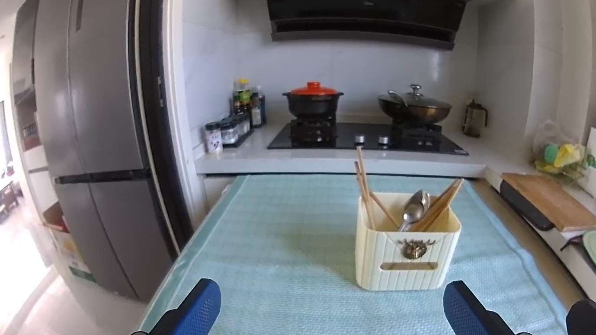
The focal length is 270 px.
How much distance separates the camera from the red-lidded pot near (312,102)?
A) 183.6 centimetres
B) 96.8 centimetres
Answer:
B
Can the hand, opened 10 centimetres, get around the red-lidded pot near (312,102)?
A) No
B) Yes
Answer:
A
